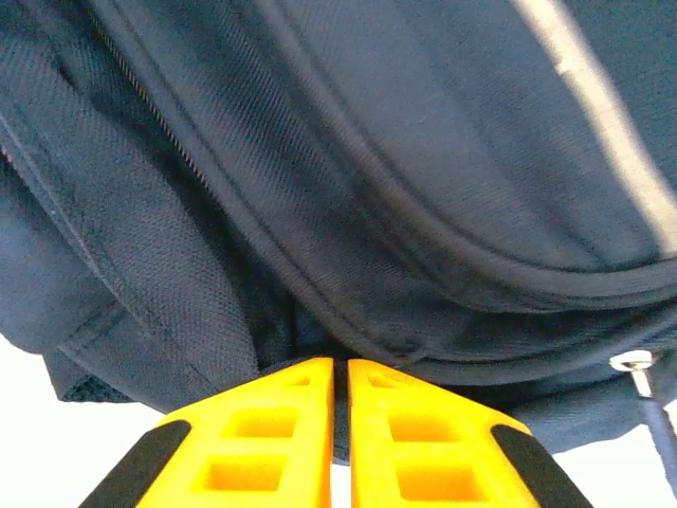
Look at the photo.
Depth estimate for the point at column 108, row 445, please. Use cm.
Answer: ~14.2cm
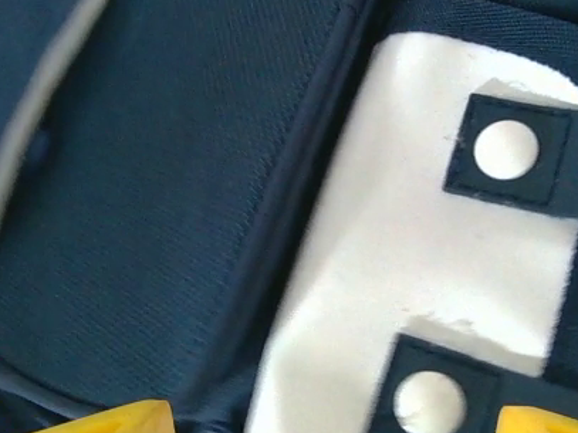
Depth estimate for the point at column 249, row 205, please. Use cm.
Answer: ~14.1cm
